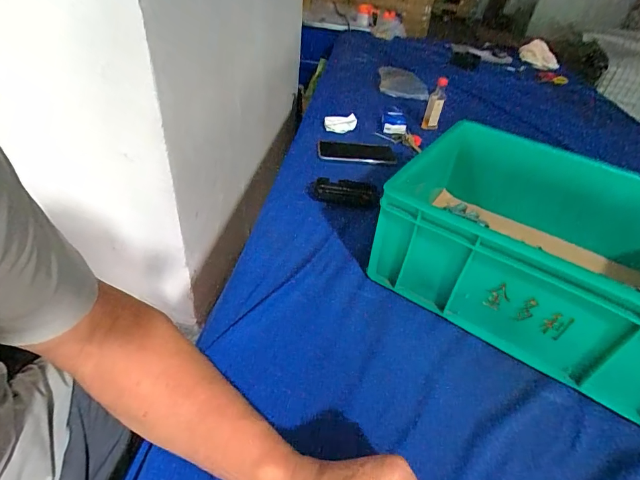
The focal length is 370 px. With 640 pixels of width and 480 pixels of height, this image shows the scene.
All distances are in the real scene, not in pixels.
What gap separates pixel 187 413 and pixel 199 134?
982 millimetres

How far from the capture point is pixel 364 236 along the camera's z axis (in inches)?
22.03

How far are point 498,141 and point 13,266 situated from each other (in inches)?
22.40

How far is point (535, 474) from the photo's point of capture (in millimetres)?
342

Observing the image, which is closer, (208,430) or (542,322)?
(208,430)

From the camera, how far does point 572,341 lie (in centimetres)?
39.3

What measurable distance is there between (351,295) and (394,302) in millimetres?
57

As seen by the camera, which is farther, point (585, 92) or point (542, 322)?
point (585, 92)

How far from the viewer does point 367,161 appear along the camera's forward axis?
769 millimetres

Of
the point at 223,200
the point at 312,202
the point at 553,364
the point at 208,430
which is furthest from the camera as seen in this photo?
the point at 223,200

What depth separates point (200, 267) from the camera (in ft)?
4.943

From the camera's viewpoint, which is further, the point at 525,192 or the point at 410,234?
the point at 525,192

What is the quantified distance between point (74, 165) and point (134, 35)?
1.311 ft

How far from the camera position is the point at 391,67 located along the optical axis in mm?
1208

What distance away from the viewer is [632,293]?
13.21 inches

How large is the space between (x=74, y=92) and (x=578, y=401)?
972 mm

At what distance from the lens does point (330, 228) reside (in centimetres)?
59.0

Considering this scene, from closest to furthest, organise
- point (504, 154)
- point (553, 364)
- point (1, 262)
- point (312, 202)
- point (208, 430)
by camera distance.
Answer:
point (1, 262) → point (208, 430) → point (553, 364) → point (504, 154) → point (312, 202)

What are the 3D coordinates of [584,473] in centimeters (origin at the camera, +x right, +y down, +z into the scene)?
(24.5, 21.6, 34.5)

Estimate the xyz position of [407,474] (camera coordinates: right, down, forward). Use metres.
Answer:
(0.060, 0.161, 0.256)

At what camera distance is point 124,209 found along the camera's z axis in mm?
968

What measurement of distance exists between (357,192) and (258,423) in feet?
1.400

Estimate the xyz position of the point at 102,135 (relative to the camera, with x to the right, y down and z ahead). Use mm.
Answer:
(-481, -231, 827)
